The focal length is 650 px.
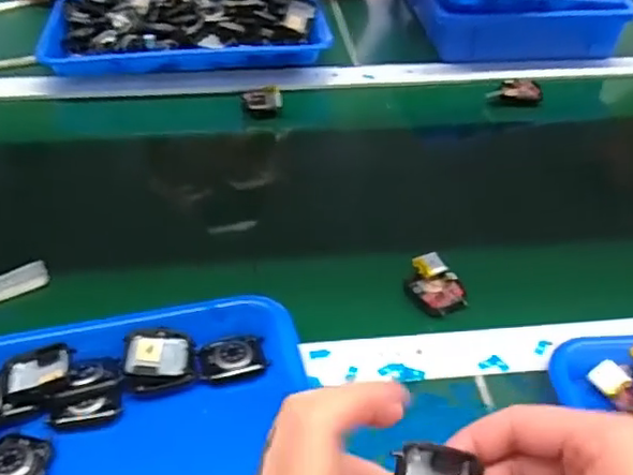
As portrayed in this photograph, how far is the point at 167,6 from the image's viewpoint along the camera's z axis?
84.7 cm

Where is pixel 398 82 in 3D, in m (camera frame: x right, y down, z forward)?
(0.098, -0.182, 0.797)

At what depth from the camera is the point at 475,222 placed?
4.787 feet

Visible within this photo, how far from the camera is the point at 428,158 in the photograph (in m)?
1.44

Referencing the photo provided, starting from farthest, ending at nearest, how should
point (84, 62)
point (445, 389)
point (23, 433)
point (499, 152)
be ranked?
point (499, 152) > point (84, 62) > point (445, 389) > point (23, 433)

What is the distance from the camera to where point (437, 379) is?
447mm

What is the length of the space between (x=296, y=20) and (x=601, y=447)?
2.244ft

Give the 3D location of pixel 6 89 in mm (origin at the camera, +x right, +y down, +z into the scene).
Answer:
(-332, -156, 727)

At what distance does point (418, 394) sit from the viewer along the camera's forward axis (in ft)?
1.42

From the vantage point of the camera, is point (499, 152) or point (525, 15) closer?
point (525, 15)

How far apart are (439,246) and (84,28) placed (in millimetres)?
909

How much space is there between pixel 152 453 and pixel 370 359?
0.16m

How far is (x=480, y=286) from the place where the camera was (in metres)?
1.48

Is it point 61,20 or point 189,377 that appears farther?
point 61,20

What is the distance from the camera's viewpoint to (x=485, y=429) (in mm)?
271

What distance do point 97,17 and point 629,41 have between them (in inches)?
29.68

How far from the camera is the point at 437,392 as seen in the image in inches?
17.15

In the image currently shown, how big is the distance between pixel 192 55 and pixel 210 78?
3.3 centimetres

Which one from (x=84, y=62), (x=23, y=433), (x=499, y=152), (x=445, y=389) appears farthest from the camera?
(x=499, y=152)

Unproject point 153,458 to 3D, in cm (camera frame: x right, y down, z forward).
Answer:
(-10.3, 14.1, 40.4)

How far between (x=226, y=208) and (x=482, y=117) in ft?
1.89

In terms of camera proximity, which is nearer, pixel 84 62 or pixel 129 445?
pixel 129 445

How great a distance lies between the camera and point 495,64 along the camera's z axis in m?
0.82
